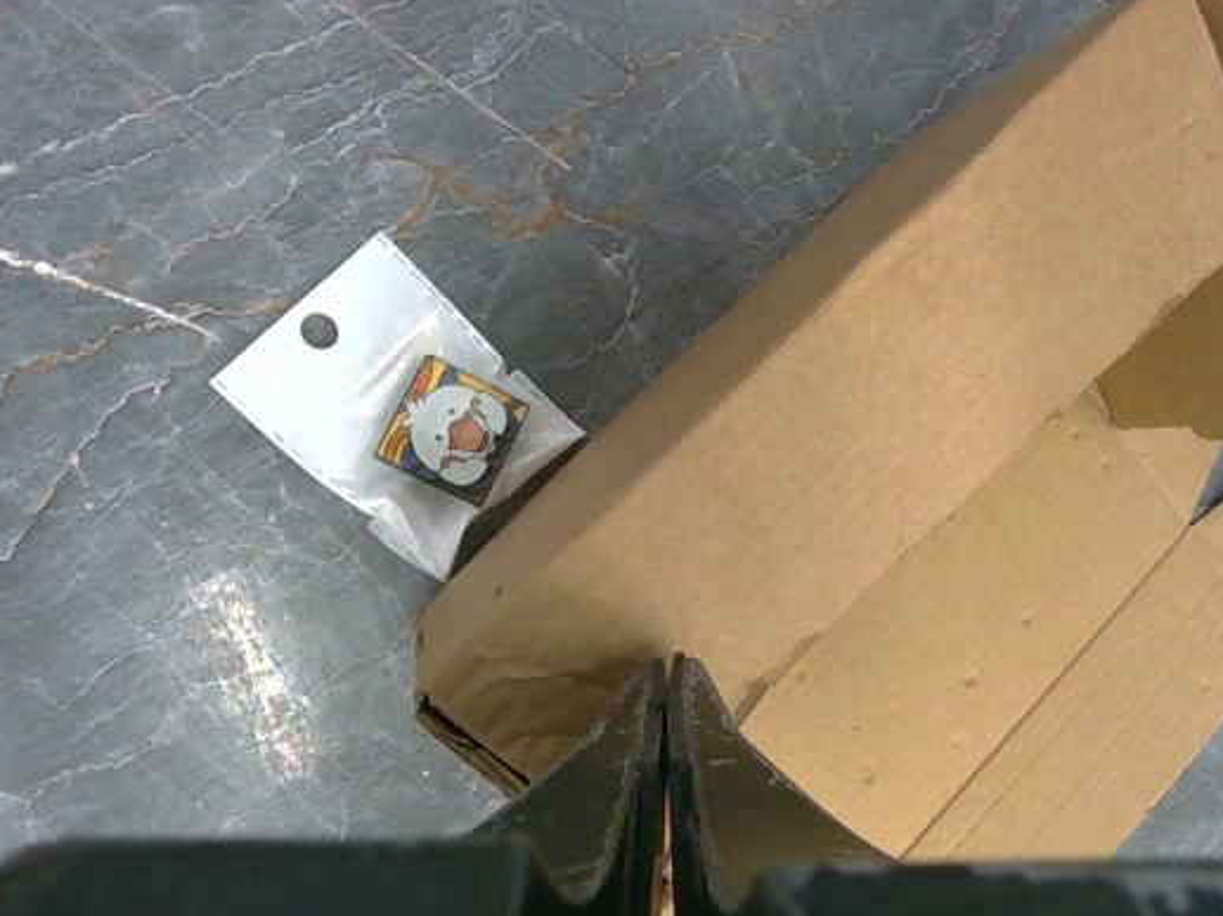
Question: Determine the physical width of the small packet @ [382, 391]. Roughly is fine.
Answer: 0.06 meters, roughly.

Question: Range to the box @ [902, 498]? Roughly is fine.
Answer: 0.16 meters or so.

